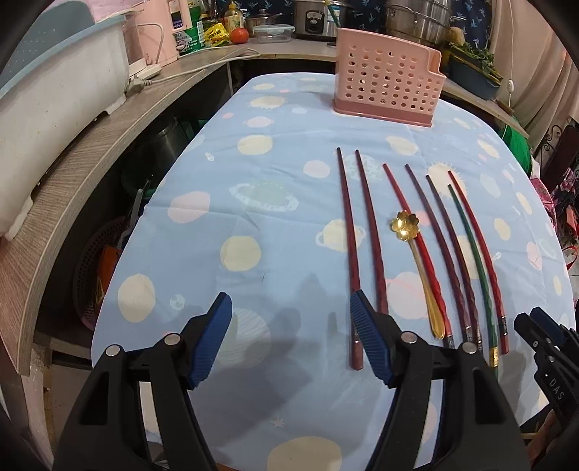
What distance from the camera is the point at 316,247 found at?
18.3cm

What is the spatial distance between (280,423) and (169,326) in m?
0.111

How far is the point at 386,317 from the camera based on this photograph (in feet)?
0.285

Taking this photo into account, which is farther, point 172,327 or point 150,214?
point 150,214

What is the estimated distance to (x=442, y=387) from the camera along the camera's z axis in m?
0.112

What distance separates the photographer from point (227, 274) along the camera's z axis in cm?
17.2

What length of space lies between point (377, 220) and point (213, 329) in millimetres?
168

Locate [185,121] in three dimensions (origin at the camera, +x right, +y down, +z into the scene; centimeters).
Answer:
(-28.4, -30.8, 49.9)

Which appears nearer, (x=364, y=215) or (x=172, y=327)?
(x=172, y=327)

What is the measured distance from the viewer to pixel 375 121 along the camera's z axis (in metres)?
0.300

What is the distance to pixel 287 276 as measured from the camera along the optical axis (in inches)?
6.71

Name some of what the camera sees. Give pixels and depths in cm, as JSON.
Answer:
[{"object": "pink utensil holder", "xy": [387, 83], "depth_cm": 25.3}, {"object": "gold flower-bowled spoon", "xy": [405, 226], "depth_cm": 18.5}, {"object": "worktop", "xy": [253, 174], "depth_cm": 23.2}]

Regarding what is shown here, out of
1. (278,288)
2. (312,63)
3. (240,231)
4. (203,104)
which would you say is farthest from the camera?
(203,104)

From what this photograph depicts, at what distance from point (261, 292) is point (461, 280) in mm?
181

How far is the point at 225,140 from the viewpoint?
27.2cm

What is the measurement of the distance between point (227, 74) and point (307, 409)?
0.720 m

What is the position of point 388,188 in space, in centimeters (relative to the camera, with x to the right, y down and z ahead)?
(10.5, -5.0, 21.9)

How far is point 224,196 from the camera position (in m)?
0.216
